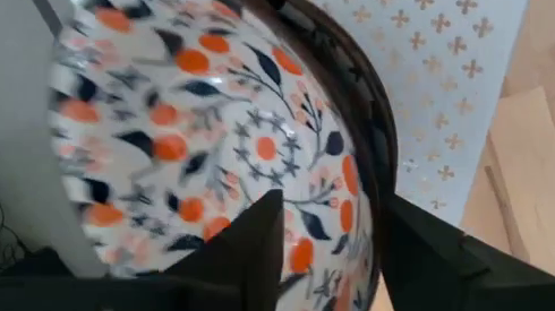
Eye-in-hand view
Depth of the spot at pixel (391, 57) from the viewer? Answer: The camera is 15.3 centimeters from the spot at pixel (391, 57).
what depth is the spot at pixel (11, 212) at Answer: About 218.6 centimeters from the camera.
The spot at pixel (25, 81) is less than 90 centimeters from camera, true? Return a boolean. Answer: false
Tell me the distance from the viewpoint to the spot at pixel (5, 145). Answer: Depth: 196.6 centimeters.
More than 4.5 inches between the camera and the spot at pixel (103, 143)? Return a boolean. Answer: true
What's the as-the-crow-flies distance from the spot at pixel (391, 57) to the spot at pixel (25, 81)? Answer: That's roughly 200.1 centimeters.
